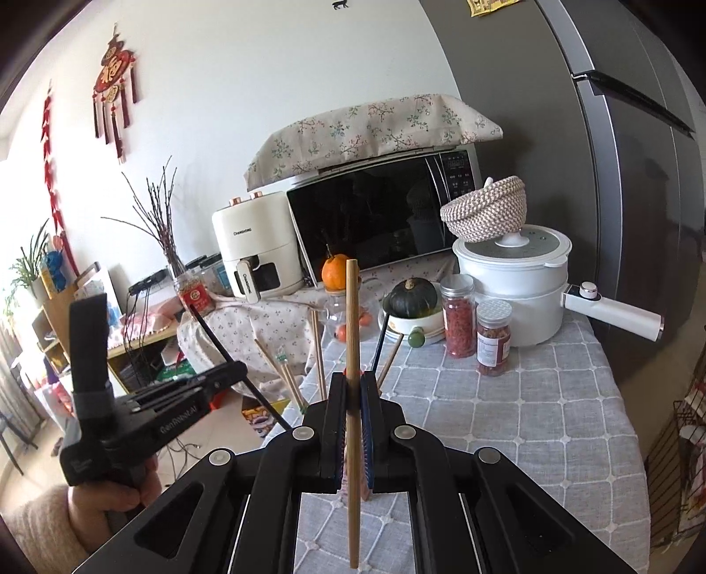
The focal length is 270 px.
camera to the spot at pixel (557, 434) distance pls
I need it in cm.
Answer:
26.8 cm
What's the depth of the spot at pixel (347, 177) in this frame? I need it in cm.
Answer:
55.2 cm
Of the spot at pixel (583, 331) and the spot at pixel (212, 426), which sits deeper in the scene?
Answer:
The spot at pixel (212, 426)
is the spot at pixel (156, 325) nearer to camera compared to the spot at pixel (335, 434)
Answer:
No
